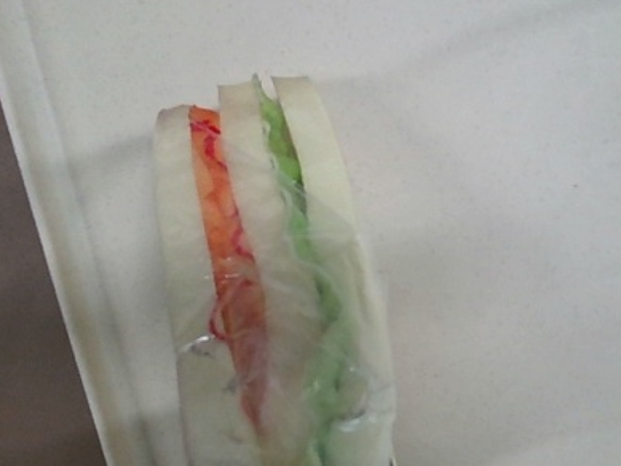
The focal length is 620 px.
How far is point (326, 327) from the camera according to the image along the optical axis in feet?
0.440

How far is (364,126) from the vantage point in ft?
0.669

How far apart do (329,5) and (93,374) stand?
0.482 ft

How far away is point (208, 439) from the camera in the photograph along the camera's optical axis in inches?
4.73

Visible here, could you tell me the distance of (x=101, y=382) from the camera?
8.58 inches

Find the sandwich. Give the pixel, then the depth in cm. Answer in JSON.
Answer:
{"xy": [272, 342], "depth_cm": 13.1}

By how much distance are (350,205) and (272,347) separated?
1.65 inches

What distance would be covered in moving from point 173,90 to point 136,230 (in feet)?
0.158

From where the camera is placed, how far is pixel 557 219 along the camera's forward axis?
0.667 ft

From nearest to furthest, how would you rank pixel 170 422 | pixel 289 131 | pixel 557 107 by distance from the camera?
pixel 289 131
pixel 557 107
pixel 170 422

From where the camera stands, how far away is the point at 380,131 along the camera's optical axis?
8.03 inches

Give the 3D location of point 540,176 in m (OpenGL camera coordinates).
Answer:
(0.077, 0.019, -0.202)

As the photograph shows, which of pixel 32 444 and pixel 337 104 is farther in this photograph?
pixel 32 444

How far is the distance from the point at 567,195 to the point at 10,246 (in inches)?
7.51

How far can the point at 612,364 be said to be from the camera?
0.208m

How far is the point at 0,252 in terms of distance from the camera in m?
0.221

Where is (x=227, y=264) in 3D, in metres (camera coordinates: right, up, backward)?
(-0.019, -0.007, -0.143)

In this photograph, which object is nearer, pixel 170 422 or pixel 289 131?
pixel 289 131
